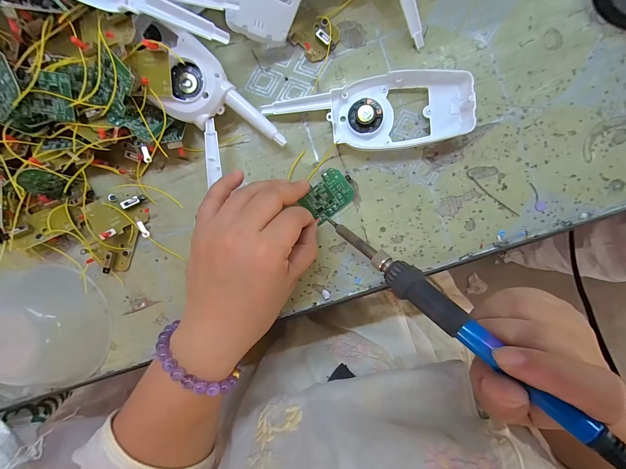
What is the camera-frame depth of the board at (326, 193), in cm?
23.7
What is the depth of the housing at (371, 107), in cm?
23.3
